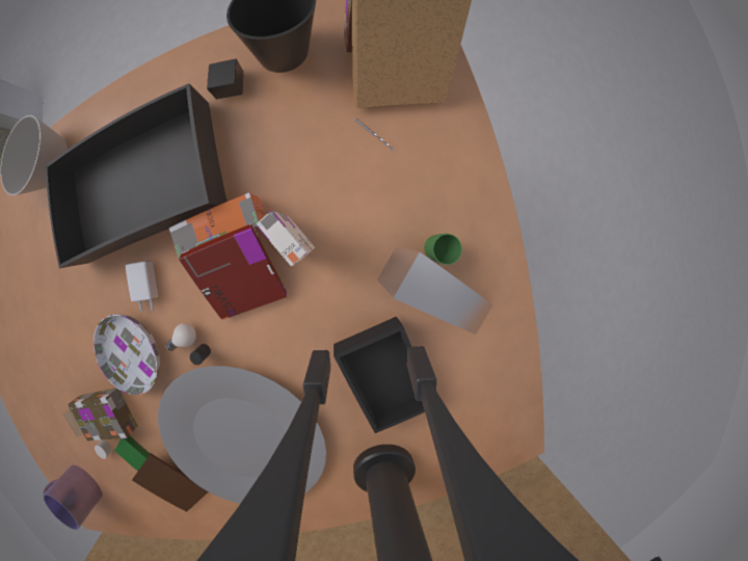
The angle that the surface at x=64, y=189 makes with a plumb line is 0 deg.
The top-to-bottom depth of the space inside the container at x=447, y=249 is 1.5 in.
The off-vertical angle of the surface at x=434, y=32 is 27 deg.
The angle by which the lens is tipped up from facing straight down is 11 deg.
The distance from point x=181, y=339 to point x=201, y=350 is 1.1 in.
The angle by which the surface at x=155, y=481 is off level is 9 deg.
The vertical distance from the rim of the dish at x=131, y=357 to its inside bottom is 0.7 in.
